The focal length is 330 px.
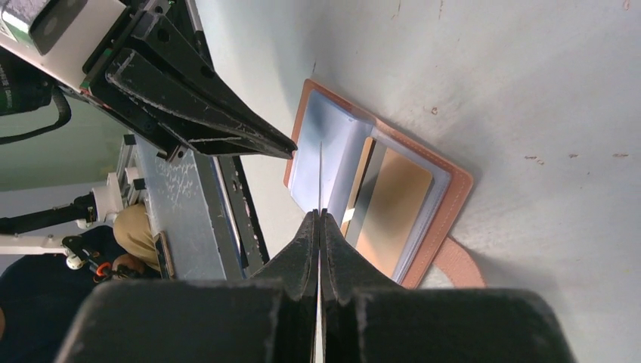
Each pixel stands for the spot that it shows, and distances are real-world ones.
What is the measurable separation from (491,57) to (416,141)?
60 millimetres

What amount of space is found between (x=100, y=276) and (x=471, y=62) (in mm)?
1062

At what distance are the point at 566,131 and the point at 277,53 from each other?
0.782 ft

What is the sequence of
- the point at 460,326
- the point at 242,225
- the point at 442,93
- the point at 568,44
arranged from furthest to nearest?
the point at 242,225 → the point at 442,93 → the point at 568,44 → the point at 460,326

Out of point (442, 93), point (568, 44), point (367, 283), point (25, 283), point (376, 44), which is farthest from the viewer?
point (25, 283)

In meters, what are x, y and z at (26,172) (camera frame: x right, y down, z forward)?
(-1.472, -0.048, 1.600)

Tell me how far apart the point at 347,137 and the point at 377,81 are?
0.139 ft

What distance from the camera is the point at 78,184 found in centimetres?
182.2

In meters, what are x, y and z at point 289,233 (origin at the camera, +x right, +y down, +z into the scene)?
(-0.034, 0.052, 0.328)

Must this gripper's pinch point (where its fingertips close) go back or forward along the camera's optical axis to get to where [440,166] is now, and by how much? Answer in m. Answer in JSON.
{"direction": "forward", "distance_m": 0.033}

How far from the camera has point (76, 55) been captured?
0.600ft

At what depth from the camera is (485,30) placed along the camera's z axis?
160 mm

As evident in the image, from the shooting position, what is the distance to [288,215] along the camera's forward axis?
1.059ft

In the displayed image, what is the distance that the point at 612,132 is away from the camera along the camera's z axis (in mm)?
129

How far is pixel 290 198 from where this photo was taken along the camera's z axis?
317mm

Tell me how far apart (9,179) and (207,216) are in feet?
5.849

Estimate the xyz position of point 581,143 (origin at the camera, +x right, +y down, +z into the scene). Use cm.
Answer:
(11.0, -1.6, 13.7)

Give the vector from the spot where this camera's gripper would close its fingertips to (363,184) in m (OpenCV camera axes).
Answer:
(0.030, -0.015, 0.075)

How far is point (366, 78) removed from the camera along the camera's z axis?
223 millimetres

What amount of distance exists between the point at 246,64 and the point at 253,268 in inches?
9.23

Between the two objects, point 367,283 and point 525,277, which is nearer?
point 367,283

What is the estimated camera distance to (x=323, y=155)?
0.833 feet

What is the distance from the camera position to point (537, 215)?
15.4 cm

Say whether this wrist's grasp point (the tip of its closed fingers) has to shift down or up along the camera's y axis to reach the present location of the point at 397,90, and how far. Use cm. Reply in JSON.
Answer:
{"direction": "up", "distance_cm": 7.4}

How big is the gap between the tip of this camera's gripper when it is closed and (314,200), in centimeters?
12.3

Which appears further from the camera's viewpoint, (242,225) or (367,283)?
(242,225)

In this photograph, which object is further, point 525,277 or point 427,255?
point 427,255
